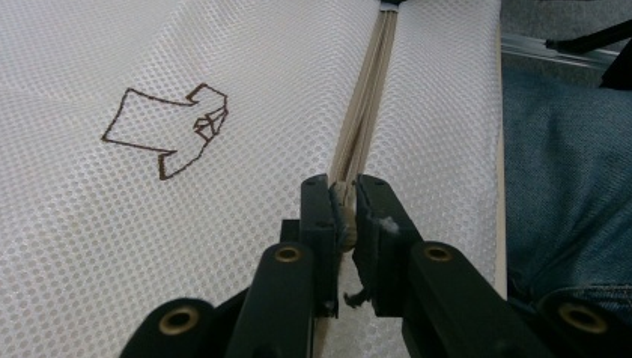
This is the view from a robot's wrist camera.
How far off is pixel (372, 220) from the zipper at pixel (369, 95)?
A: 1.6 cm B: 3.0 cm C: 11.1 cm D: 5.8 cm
C
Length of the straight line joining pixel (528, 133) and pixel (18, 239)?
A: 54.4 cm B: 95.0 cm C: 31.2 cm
C
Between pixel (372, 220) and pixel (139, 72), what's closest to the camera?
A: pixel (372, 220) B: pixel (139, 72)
A
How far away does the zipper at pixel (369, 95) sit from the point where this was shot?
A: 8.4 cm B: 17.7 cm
B
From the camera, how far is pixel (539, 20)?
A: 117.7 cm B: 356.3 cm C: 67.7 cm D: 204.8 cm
A
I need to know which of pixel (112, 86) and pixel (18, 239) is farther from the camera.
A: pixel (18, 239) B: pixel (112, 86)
B
